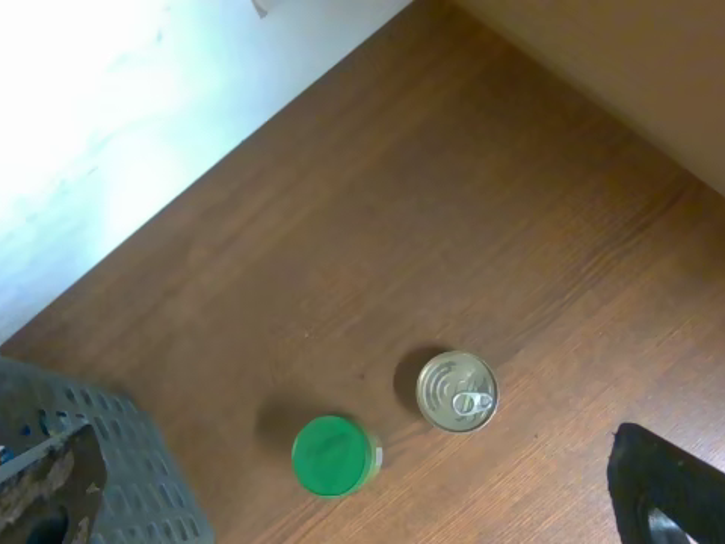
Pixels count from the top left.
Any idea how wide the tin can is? 7.4 centimetres.
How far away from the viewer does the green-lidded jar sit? 41.2 centimetres.
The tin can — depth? 45.7 centimetres.
